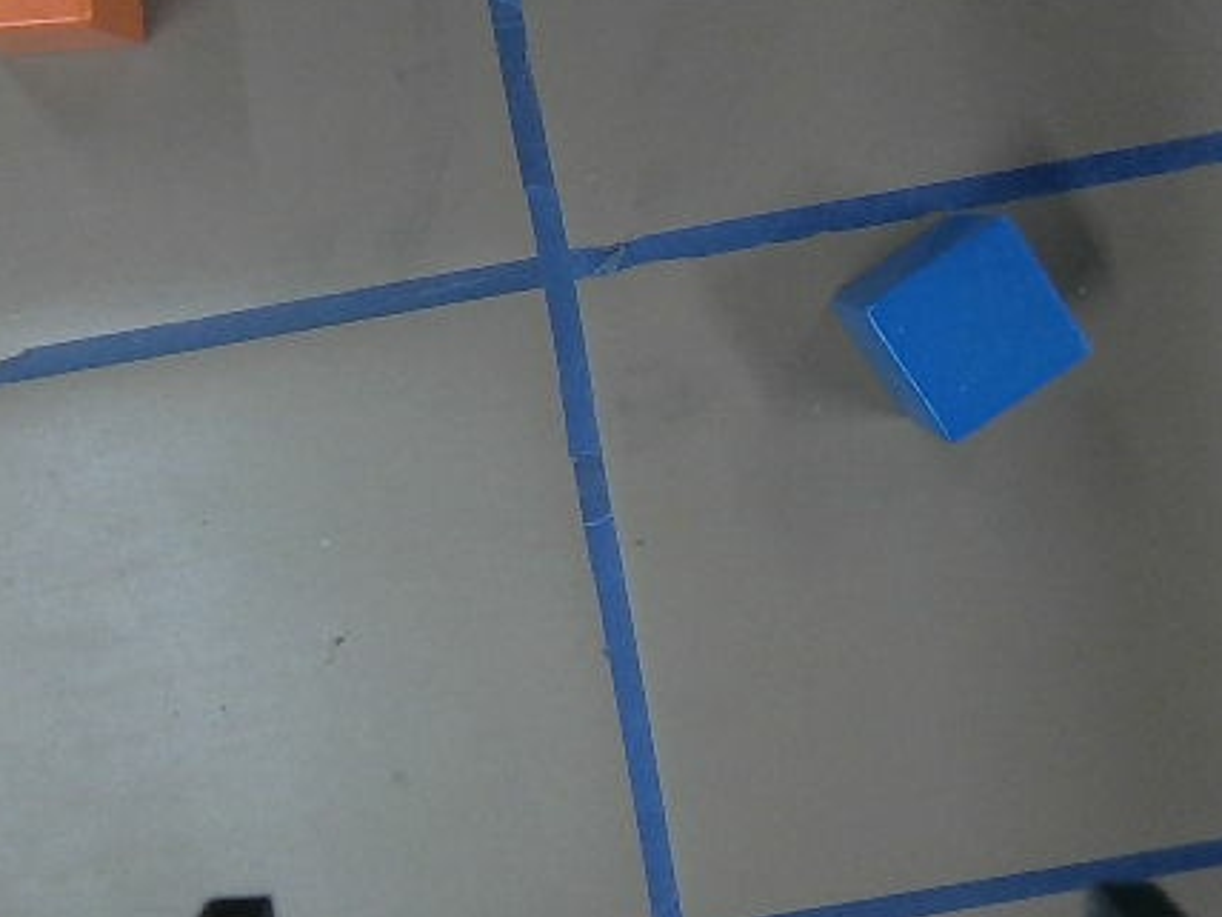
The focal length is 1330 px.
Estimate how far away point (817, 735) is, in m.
0.453
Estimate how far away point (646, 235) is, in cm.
42.5
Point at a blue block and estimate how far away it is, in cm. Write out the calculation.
Position in the image: (963, 327)
Edges: (911, 247), (1015, 404)
Size in pixels = sqrt((1015 - 911)^2 + (404 - 247)^2) = 188 px
Physical size ≈ 5.6 cm
Depth = focal length * physical size / size in pixels = 1330 * 5.6 / 188 = 39.6 cm
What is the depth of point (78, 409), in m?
0.433
